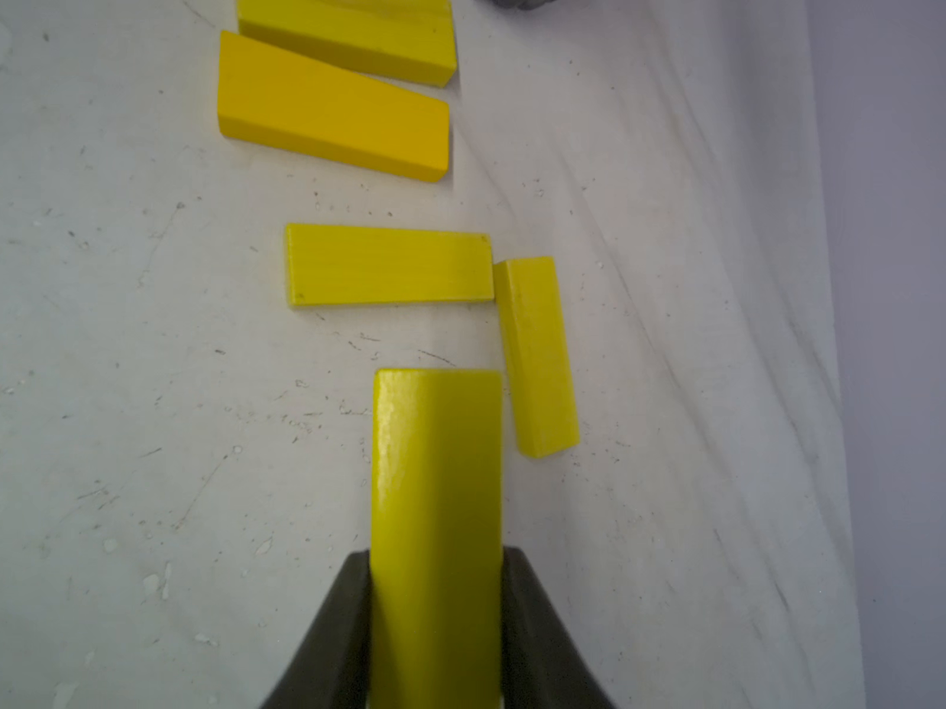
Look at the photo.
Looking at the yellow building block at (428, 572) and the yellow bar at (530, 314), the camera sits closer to the yellow building block.
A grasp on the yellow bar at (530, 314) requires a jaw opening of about 3.2 cm.
